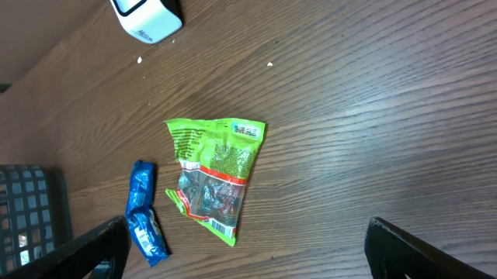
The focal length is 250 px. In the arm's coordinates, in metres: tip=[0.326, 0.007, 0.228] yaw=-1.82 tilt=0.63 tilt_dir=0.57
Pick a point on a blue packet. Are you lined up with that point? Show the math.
Blue packet: pixel (140, 217)
Spot straight below the gripper: (339, 165)
Offset right in the picture ≈ -0.327 m
Offset up in the picture ≈ -0.111 m
Picture right, in the arm's axes = (cos(yaw), sin(yaw)) = (cos(-1.82), sin(-1.82)) = (-0.247, -0.969)
Picture up, in the arm's axes = (-sin(yaw), cos(yaw)) = (0.969, -0.247)
Move = offset right × picture right + offset up × picture up = -0.327 × (-0.247, -0.969) + (-0.111) × (0.969, -0.247) = (-0.027, 0.344) m
Goal = tip + move = (0.326, 0.007) + (-0.027, 0.344) = (0.299, 0.351) m
Length of the move = √((-0.027)² + 0.344²) = 0.345 m
Lined up (within 0.02 m)? 0.345 ≥ 0.02, so no
